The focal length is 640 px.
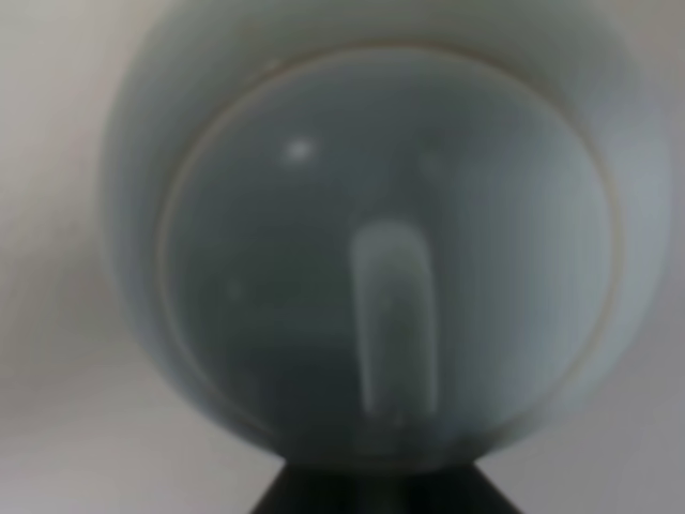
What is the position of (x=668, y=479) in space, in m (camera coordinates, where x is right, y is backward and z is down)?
(0.119, -0.236, 0.079)

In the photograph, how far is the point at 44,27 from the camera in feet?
0.57

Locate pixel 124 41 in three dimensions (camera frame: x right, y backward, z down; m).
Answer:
(-0.063, -0.188, -0.064)

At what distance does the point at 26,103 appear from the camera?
0.18 m

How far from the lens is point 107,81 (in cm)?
19.2

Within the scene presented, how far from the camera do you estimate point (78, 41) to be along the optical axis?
182 millimetres

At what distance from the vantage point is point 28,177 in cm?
19.7

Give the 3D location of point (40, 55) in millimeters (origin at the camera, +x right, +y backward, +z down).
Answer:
(-83, -179, -57)

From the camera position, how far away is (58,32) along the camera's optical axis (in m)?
0.18

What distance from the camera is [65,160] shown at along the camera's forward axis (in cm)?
19.9

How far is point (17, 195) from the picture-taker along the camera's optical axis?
0.20 m

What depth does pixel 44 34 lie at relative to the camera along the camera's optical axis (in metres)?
0.18
